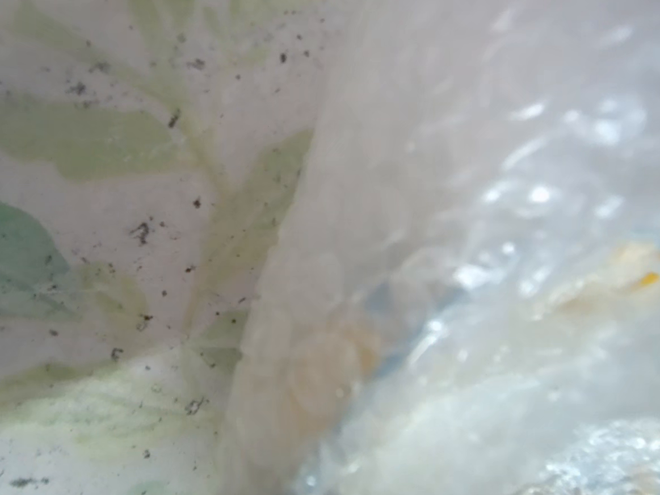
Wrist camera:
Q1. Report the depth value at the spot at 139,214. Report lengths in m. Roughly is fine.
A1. roughly 0.10 m

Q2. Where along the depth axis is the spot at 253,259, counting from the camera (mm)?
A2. roughly 116 mm

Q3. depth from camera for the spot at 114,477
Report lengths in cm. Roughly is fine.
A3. roughly 11 cm

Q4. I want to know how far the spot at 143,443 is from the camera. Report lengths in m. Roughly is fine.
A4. roughly 0.11 m

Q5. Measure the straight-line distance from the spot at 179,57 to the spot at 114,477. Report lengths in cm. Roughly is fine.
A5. roughly 12 cm

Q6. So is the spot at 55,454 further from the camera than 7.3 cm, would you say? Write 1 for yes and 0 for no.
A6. 1

